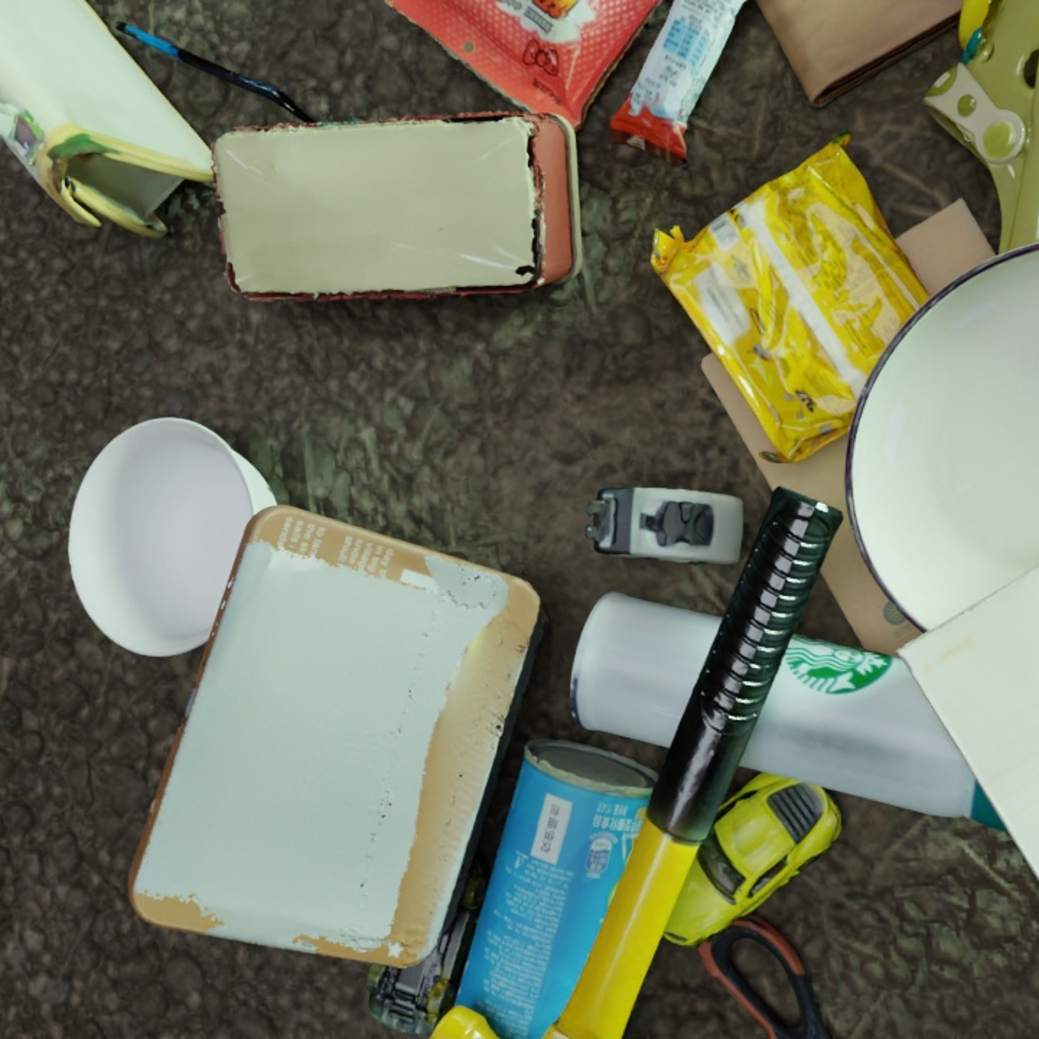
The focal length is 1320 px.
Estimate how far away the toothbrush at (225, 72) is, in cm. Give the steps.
Edges: (115, 22), (318, 121)
True size across the line of sight ≈ 12.2 cm
Apparent size = √((318 - 115)² + (121 - 22)²) = 226 px
Distance = focal length · true size / apparent size = 1320 · 12.2 / 226 = 71.3 cm
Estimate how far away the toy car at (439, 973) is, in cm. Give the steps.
Edges: (368, 1001), (486, 883)
True size across the line of sight ≈ 8.4 cm
Apparent size = √((486 - 368)² + (1001 - 883)²) = 167 px
Distance = focal length · true size / apparent size = 1320 · 8.4 / 167 = 66.4 cm
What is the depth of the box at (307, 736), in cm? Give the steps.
Edges: (404, 540), (272, 947)
True size across the line of sight ≈ 19.0 cm
Apparent size = √((404 - 272)² + (947 - 540)²) = 428 px
Distance = focal length · true size / apparent size = 1320 · 19.0 / 428 = 58.6 cm
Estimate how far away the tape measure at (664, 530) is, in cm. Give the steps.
Edges: (589, 516), (743, 527)
True size across the line of sight ≈ 7.3 cm
Apparent size = √((743 - 589)² + (527 - 516)²) = 154 px
Distance = focal length · true size / apparent size = 1320 · 7.3 / 154 = 62.6 cm
